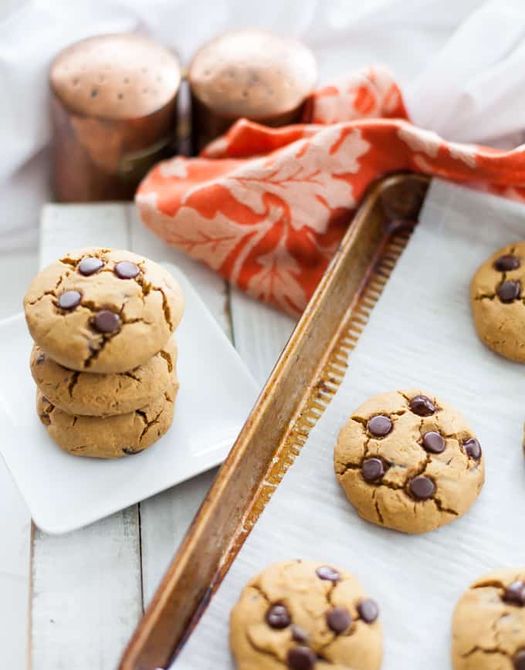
- What would you say the width of the golden brown cookie at 103,309 is? Tell me briefly.
- Something like 0.06 meters.
- Please work out how wide the copper pepper shaker at 111,115 is. Tell me briefly.
- 0.06 meters wide.
- Is the golden brown cookie at 103,309 nearer to the camera than the shaker perforated top at 116,76, or the other way round? Tell me briefly.
- The golden brown cookie, it seems.
- Tell me the distance between the shaker perforated top at 116,76 and the copper pepper shaker at 111,115. Tell me briefly.
- Roughly 0.02 meters in a straight line.
